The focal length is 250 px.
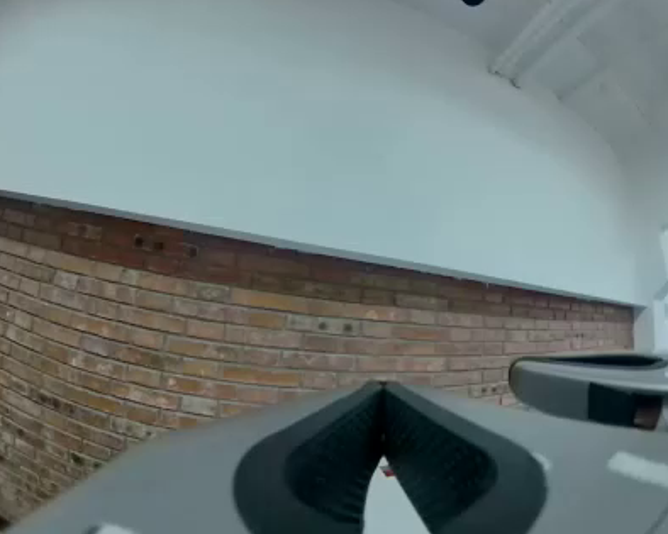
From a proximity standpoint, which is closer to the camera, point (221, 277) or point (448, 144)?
point (221, 277)

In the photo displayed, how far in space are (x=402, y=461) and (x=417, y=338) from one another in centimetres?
82.2

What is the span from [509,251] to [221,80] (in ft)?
3.999

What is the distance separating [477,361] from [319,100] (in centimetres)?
113.9

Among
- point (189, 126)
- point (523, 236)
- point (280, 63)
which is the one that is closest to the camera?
point (189, 126)

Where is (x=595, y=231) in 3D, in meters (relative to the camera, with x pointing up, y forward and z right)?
(0.220, 1.052, 1.572)

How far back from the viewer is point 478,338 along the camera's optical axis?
2.937 ft

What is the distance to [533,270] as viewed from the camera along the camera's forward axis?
2.792ft

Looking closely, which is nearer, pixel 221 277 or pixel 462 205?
pixel 221 277

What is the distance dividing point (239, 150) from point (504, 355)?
4.076ft

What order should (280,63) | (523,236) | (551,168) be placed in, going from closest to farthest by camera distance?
(280,63) < (523,236) < (551,168)

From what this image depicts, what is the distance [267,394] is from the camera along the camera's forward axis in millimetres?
718

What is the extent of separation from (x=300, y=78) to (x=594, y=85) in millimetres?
2299

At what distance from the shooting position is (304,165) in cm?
73.9

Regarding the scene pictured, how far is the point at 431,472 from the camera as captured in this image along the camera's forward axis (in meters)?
0.069

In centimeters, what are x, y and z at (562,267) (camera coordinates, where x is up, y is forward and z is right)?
(-0.4, 90.1, 105.1)

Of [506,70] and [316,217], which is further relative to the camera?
[506,70]

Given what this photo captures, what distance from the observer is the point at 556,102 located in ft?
4.309

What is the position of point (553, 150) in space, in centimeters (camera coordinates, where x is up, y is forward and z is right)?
(72.7, 110.7, 129.4)

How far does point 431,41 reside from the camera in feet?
3.456

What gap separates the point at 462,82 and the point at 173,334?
1610 millimetres

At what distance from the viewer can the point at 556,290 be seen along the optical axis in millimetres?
876

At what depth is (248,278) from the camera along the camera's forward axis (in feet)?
2.566
